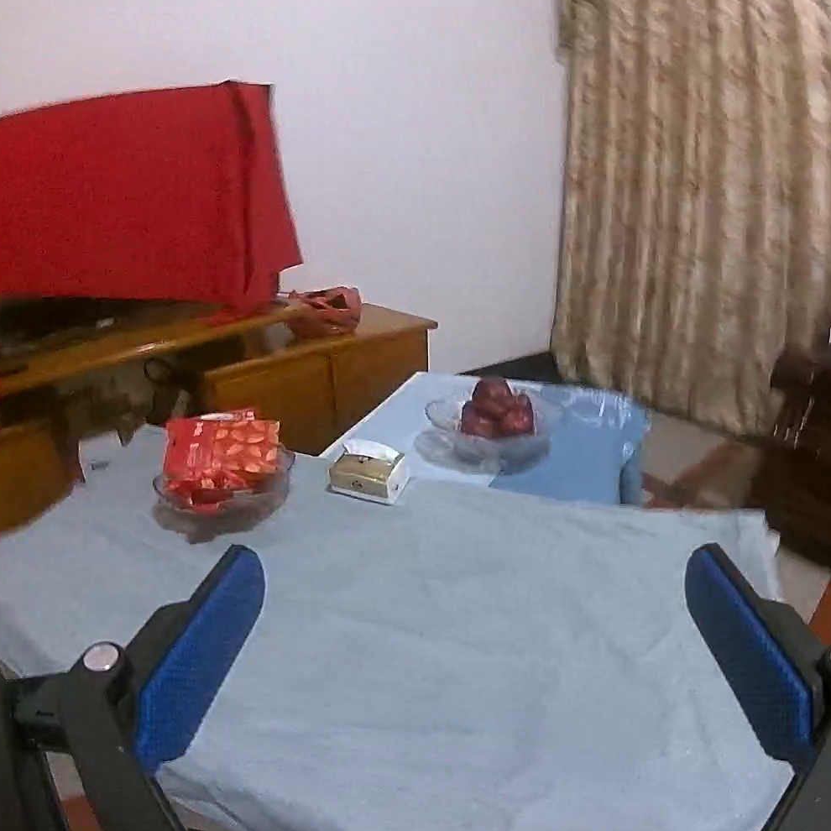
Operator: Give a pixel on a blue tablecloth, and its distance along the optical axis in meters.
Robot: 456,682, 0.515m
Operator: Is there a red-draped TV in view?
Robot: yes
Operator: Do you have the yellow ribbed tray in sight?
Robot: no
